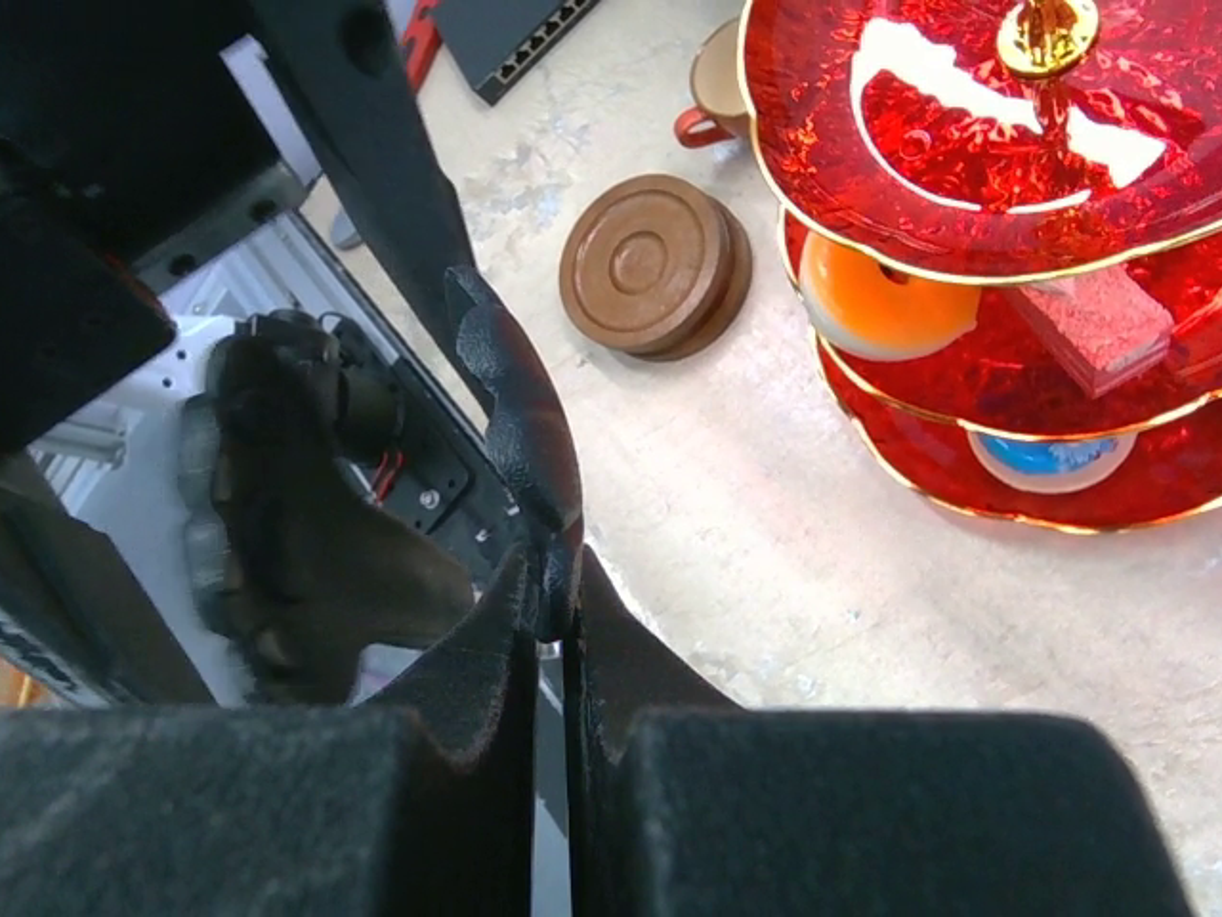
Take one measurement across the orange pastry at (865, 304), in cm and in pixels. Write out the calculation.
Actual size ≈ 6.2 cm
Edge pixels: (798, 282), (960, 335)
Size in the image = sqrt((960 - 798)^2 + (335 - 282)^2) = 170 px
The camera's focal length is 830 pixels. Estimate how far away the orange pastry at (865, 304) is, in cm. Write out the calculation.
Depth = focal length * actual size / size in the image = 830 * 6.2 / 170 = 30.3 cm
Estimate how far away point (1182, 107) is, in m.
0.199
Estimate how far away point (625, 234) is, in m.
0.514
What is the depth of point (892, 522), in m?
0.437
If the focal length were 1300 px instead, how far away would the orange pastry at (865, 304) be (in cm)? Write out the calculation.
Depth = focal length * actual size / size in the image = 1300 * 6.2 / 170 = 47.4 cm
